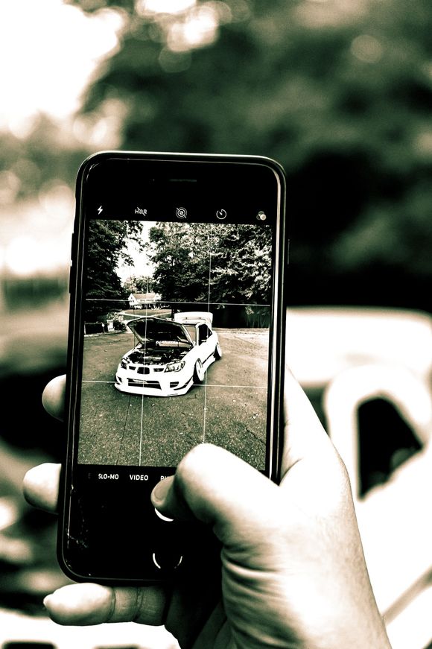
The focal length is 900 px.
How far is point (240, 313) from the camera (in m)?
0.29
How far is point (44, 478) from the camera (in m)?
0.30
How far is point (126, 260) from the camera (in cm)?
29.1
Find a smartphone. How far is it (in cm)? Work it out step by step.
Location: (165, 348)
Opposite edges: (124, 580), (201, 157)
Apparent size = √((201 - 124)² + (580 - 157)²) = 430 px
Physical size ≈ 13.8 cm
Distance = focal length × physical size / apparent size = 900 × 13.8 / 430 = 28.9 cm
